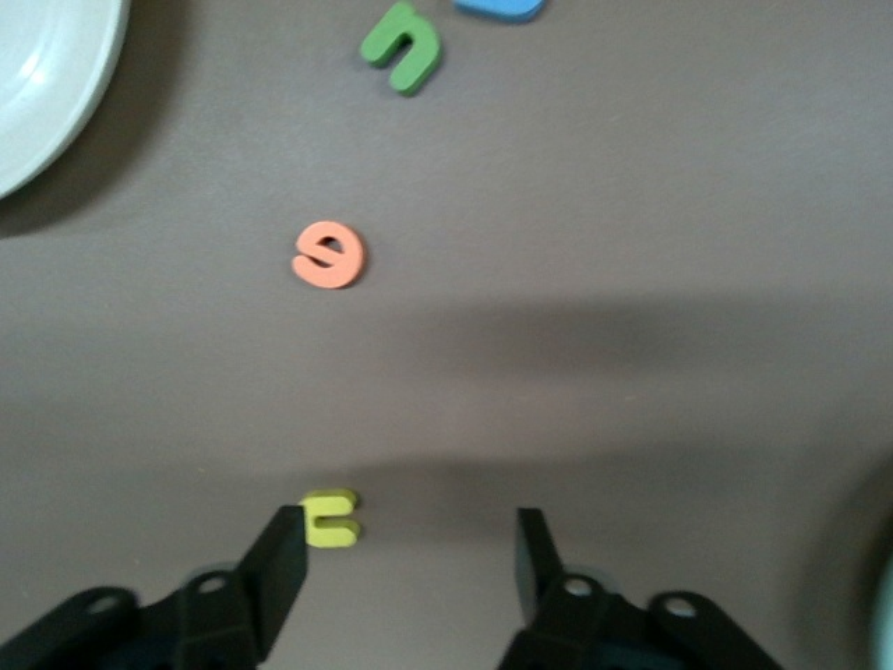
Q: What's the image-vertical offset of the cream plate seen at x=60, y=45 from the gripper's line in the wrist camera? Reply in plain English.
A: In gripper coordinates, the vertical delta from the gripper's pointing axis to the cream plate seen at x=60, y=45 is 6.3in up.
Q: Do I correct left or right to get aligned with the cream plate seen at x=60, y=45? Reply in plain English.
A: In the photo, the cream plate seen at x=60, y=45 is found to the left of the gripper.
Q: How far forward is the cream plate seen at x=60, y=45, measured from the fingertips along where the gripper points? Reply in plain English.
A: Ignoring sideways offset, the cream plate seen at x=60, y=45 is ahead of the fingertips along the gripper's pointing direction by 1.9in.
